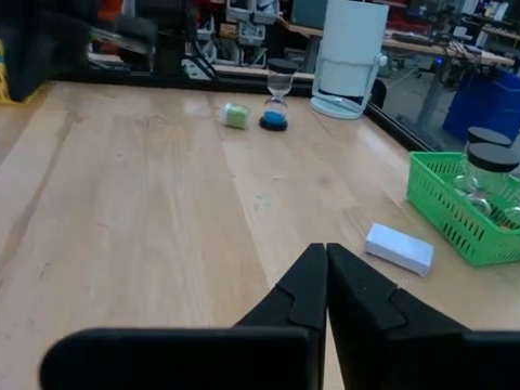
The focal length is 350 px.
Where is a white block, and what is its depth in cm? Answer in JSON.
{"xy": [399, 248], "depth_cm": 32.8}
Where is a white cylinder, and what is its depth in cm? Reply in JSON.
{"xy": [350, 54], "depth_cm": 58.9}
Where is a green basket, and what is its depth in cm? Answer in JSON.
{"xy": [489, 206], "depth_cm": 36.1}
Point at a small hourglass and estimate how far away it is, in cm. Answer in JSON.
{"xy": [274, 100], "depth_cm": 54.2}
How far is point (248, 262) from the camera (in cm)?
30.4
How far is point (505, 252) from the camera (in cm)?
34.4
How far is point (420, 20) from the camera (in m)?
3.205
